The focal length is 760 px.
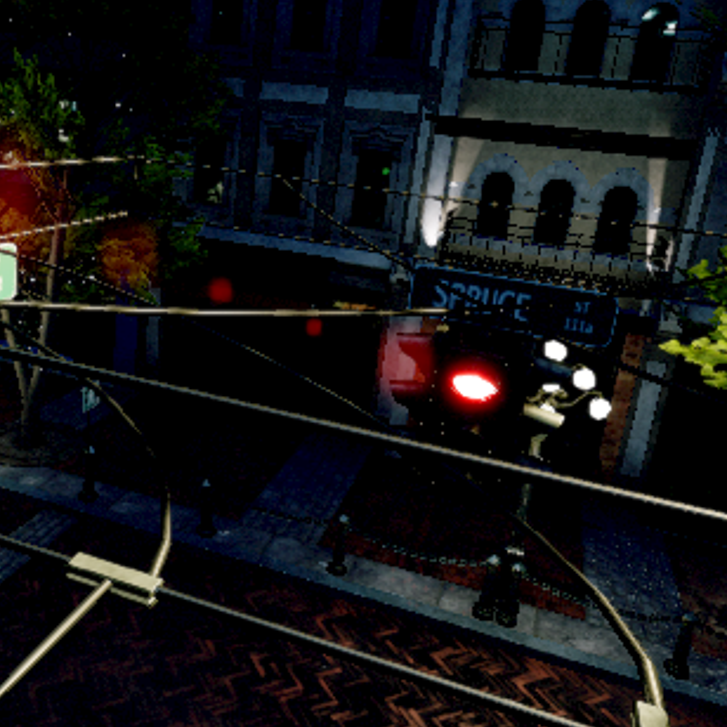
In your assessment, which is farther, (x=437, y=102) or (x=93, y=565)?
(x=437, y=102)

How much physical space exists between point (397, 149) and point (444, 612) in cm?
761

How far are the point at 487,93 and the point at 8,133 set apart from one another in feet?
25.3

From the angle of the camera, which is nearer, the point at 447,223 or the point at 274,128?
the point at 447,223

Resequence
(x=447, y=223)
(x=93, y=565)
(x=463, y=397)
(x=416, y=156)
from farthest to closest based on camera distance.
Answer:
(x=416, y=156), (x=447, y=223), (x=463, y=397), (x=93, y=565)

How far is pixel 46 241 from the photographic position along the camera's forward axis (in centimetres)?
1263

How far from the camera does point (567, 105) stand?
1256 centimetres

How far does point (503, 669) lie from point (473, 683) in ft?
1.71

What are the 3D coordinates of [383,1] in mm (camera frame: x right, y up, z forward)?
(325, 6369, 12933)

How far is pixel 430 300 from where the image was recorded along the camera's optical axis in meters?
7.00

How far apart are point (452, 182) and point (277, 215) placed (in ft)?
10.8

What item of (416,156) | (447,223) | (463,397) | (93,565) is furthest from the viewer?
(416,156)

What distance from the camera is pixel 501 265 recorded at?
40.1 feet

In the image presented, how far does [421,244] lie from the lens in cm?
1359

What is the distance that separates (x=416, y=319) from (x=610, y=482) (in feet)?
13.5

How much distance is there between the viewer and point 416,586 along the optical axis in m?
10.7

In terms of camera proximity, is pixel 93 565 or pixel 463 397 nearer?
pixel 93 565

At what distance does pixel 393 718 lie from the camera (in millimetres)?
8618

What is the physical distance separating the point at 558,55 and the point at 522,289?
600 cm

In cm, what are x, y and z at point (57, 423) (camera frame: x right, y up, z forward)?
(-574, -110, 1365)

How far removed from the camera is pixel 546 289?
6735 mm

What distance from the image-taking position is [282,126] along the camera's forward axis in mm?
13520

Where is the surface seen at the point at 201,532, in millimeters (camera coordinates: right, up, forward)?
(-2387, -2423, 10977)
